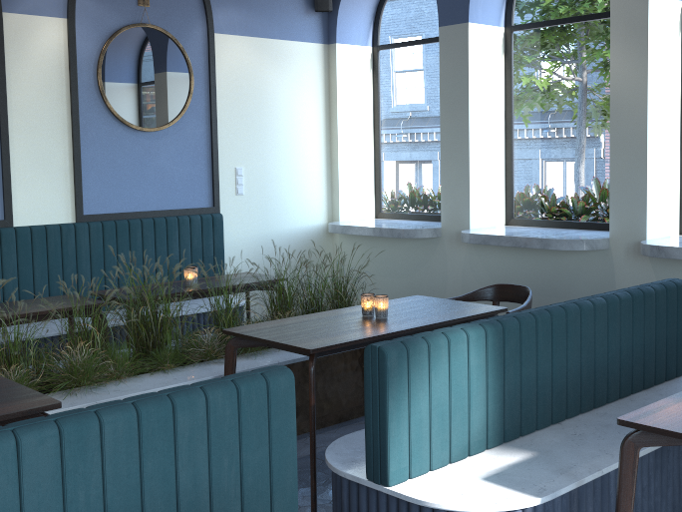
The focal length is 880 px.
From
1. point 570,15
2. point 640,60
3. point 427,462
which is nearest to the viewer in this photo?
point 427,462

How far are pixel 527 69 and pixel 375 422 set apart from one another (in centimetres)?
487

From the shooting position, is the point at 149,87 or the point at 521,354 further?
the point at 149,87

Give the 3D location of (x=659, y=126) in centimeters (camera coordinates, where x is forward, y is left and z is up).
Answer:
(611, -223, 91)

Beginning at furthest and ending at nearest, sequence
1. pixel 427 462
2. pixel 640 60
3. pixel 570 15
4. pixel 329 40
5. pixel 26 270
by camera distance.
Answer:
pixel 329 40
pixel 570 15
pixel 26 270
pixel 640 60
pixel 427 462

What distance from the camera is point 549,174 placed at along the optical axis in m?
7.22

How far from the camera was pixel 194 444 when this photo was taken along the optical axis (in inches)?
101

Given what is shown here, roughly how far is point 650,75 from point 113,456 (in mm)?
4850

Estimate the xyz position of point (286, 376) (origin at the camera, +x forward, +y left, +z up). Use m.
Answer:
(2.78, 0.17, -0.38)

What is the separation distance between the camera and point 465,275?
735 centimetres

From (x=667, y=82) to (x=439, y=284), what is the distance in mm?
2522

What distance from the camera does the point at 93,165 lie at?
6861 mm

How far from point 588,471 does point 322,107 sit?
568cm

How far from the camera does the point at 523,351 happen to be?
11.8ft

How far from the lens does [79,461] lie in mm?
2332

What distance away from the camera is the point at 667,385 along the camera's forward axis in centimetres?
437

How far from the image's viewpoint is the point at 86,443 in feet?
7.68

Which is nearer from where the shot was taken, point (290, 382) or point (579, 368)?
point (290, 382)

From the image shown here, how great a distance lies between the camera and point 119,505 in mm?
2418

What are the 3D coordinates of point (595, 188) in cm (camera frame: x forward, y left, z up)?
(691, -201, 54)

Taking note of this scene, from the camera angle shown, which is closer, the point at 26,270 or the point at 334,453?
the point at 334,453

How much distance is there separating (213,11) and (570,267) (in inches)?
144

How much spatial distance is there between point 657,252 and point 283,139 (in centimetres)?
366
